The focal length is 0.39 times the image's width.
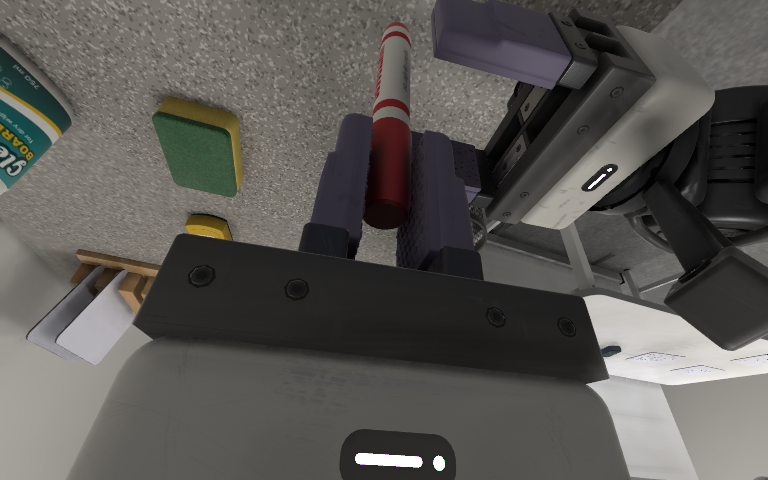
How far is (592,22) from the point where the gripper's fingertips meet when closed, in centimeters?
11.2

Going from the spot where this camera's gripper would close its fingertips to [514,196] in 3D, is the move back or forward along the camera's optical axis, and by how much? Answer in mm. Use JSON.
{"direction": "forward", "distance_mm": 46}

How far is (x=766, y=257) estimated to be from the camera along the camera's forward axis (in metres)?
2.046

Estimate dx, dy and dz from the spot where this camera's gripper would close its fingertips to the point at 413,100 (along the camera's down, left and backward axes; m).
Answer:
(-0.095, -0.025, -0.158)

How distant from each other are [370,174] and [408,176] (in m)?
0.014

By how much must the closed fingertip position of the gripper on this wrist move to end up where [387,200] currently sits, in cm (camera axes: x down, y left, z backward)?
(1.9, 0.0, 2.3)

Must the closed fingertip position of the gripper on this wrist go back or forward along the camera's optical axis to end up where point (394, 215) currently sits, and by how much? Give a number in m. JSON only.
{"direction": "back", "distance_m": 0.017}

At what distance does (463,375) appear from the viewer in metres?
0.062

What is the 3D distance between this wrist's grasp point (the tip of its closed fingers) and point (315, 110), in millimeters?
205

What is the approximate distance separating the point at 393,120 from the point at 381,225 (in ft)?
0.147

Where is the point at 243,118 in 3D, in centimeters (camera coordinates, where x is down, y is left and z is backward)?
(-12.0, 13.8, -31.0)

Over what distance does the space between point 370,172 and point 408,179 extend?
14 mm

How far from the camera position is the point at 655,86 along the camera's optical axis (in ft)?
0.397

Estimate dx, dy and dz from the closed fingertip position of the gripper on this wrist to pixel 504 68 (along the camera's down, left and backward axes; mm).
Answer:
(-35, -46, 4)

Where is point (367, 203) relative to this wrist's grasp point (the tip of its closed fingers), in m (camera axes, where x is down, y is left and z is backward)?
(0.019, 0.007, 0.021)

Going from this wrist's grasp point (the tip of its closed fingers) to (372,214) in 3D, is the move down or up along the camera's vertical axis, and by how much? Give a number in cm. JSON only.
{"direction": "down", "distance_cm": 2.3}

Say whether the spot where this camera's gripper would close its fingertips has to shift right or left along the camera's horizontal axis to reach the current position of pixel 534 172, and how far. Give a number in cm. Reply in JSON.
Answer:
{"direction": "right", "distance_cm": 7.4}

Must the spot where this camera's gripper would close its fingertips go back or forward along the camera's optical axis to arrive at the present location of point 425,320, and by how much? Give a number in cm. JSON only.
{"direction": "back", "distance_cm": 6.2}

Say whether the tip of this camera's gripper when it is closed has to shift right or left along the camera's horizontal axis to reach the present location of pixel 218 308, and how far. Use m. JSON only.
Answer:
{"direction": "left", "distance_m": 0.032}

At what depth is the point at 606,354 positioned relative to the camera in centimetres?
136.8
